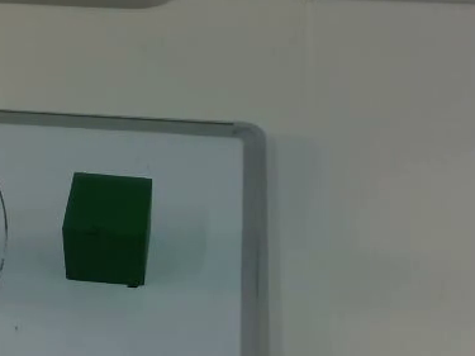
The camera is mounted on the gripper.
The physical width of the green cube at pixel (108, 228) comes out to 5 cm.
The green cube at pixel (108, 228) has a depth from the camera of 45 cm.
